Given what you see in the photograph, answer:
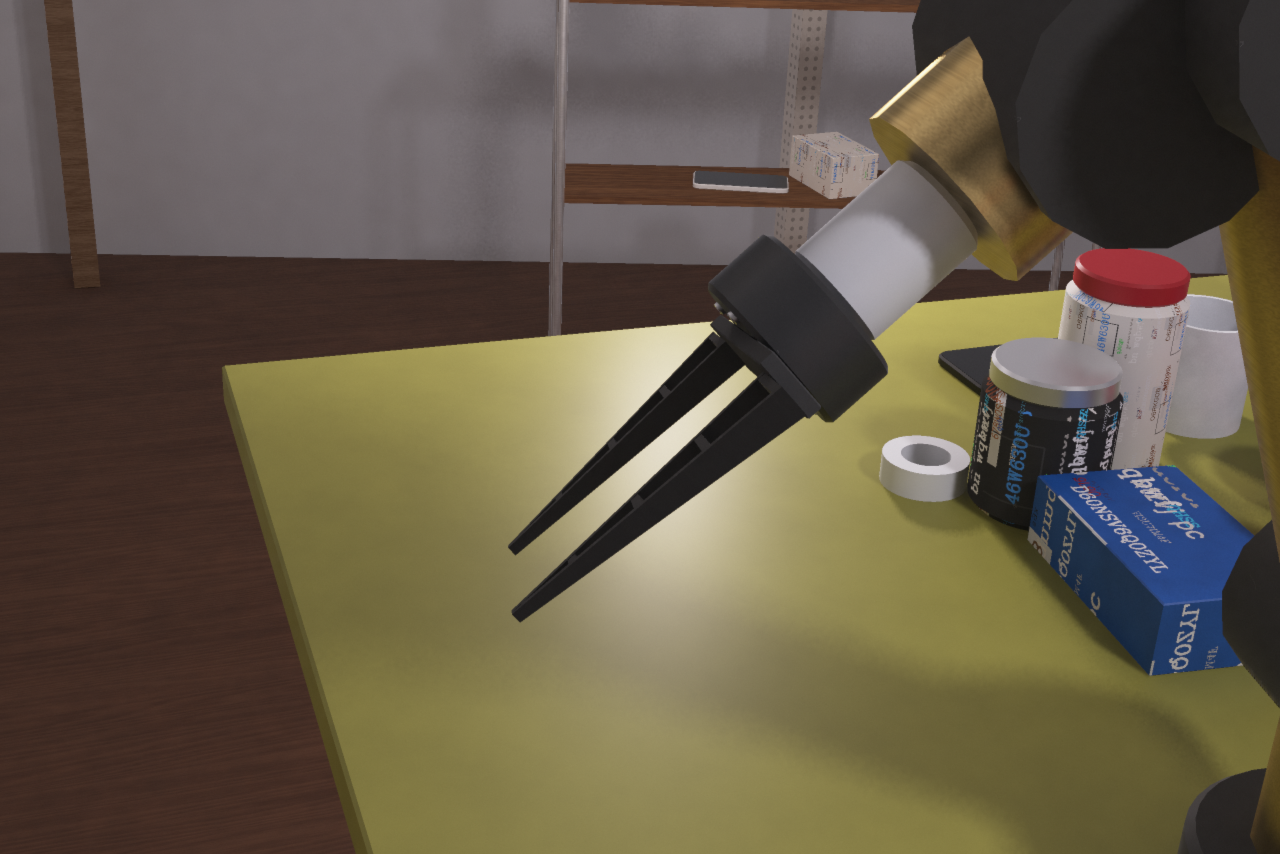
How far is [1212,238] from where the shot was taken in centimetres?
416.7

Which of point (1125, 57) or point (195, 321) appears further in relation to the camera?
point (195, 321)

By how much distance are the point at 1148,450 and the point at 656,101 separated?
2948 mm

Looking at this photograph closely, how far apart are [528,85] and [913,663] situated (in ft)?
10.311

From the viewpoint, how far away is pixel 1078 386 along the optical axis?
997mm

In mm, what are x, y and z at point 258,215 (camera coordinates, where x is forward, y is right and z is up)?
(3977, -887, 492)

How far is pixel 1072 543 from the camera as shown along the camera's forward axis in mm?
974

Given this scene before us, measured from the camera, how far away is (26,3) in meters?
3.733

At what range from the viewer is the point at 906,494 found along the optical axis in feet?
3.515

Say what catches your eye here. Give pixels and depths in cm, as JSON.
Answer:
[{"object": "box", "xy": [1143, 560], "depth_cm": 92.3}]

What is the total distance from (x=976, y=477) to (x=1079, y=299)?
0.130 meters

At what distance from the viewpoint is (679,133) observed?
3.961 meters

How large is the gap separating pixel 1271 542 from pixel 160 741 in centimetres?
190.0

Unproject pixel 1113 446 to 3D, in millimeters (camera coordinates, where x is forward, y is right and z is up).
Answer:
(1030, 285, -12)

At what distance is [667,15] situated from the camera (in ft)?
12.598

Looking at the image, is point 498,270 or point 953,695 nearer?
point 953,695

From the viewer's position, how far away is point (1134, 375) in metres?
1.062

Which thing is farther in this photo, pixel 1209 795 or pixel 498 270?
pixel 498 270
